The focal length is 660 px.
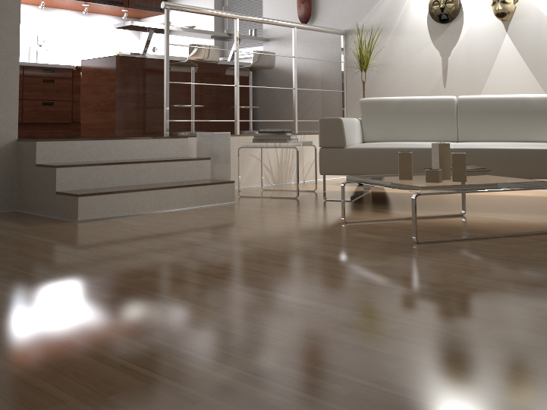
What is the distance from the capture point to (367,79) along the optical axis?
6.51m

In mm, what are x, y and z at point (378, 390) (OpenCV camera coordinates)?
(206, 359, 1427)

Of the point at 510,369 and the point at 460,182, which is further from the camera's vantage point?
the point at 460,182

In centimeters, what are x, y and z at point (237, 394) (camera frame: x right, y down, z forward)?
(-7, 36, 141)

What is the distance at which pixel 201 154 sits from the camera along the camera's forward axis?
16.7 ft

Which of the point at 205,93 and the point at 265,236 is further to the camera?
the point at 205,93

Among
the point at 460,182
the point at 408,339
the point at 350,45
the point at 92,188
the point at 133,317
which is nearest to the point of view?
the point at 408,339

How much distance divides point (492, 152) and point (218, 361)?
10.2ft

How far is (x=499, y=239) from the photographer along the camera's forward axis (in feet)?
10.4

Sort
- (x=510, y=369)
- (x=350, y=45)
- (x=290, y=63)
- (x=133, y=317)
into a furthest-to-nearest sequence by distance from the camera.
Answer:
(x=290, y=63)
(x=350, y=45)
(x=133, y=317)
(x=510, y=369)

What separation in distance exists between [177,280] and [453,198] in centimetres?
296

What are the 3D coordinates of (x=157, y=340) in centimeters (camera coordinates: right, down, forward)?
(-29, 33, 173)

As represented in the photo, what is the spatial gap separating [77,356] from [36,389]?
0.20 metres

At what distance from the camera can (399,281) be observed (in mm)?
2347

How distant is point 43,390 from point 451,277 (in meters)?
1.46

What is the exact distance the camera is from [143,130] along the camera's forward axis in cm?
645

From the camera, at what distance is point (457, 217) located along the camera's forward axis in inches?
153

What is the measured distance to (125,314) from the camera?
1950 mm

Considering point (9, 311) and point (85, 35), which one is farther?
point (85, 35)

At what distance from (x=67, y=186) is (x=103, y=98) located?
2567 millimetres

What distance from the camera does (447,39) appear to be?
19.3 feet

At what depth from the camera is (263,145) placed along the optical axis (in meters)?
4.91

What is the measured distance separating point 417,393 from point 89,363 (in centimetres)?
71
